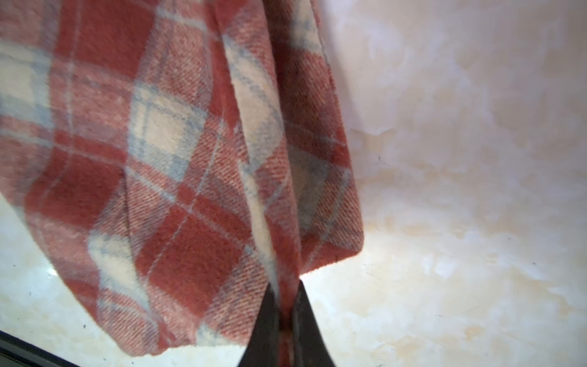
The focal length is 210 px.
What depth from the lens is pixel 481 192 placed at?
5.27 inches

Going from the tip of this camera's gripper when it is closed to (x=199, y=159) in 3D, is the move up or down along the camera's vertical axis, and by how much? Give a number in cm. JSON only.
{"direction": "up", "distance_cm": 5.9}

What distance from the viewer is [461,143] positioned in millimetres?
129

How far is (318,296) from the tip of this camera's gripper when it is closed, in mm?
79

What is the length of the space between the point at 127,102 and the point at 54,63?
0.155ft

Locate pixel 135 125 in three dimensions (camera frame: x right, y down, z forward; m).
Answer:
(-0.094, -0.029, 0.129)

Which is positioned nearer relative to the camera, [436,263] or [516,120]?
[516,120]

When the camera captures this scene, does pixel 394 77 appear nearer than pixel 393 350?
Yes

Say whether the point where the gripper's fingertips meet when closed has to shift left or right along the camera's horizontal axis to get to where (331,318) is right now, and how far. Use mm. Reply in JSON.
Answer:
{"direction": "right", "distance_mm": 38}

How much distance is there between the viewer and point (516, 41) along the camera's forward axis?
11.7 cm

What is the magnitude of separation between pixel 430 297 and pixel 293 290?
5.10 inches

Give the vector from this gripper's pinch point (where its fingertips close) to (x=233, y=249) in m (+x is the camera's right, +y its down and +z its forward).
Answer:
(-0.032, -0.007, 0.035)

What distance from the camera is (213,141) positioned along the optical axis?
12.6cm

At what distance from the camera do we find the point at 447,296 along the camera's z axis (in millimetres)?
150

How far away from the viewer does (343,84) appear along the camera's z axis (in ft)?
0.42

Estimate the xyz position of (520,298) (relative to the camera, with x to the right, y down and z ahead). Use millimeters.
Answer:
(166, 82, 145)

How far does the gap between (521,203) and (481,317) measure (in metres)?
0.08

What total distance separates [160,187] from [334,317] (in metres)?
0.16

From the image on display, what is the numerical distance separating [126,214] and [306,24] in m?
0.16

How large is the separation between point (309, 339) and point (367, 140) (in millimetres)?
109

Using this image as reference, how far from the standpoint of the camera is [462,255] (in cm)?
14.3

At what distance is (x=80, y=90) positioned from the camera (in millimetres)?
126

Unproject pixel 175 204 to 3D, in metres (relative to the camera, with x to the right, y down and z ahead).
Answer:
(-0.071, 0.018, 0.133)

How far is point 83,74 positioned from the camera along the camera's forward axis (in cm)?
12.4
